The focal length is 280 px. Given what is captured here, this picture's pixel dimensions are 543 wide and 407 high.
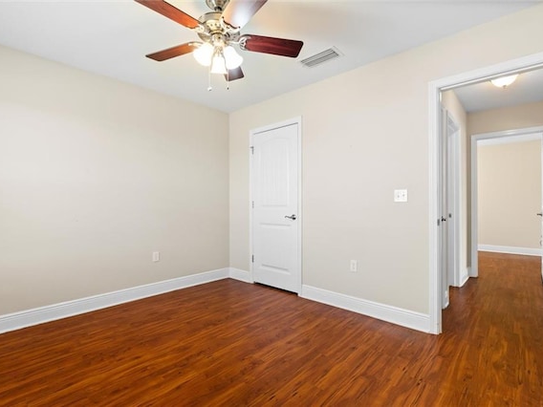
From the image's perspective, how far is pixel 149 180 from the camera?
3476mm

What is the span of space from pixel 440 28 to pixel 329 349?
2.72 m

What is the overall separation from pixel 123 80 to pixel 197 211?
1.85 m

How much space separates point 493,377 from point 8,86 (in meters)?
4.48

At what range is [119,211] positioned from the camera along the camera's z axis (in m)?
3.22

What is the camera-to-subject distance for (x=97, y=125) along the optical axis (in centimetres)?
305

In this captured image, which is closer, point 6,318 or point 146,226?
point 6,318

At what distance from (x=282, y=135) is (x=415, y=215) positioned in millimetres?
1926

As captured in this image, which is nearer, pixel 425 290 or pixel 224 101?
pixel 425 290

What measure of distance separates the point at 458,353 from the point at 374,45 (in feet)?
8.65

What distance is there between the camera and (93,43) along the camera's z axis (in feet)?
8.07

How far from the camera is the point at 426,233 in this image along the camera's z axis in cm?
248

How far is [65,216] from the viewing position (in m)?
2.82

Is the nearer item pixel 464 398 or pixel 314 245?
pixel 464 398

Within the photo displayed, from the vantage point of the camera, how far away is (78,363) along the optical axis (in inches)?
77.8

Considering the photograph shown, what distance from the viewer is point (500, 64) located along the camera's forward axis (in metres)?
2.13

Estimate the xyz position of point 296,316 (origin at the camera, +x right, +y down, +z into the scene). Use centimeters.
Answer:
(26, 115, 281)

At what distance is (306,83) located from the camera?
3.32 m

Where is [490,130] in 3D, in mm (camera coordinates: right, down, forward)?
(3361, -1122, 4260)

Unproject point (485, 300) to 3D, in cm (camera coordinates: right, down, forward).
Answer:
(249, 113, 324)

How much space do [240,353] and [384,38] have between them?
2.85 meters

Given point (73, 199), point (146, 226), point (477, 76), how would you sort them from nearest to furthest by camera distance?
1. point (477, 76)
2. point (73, 199)
3. point (146, 226)

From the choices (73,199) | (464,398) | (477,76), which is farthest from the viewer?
(73,199)
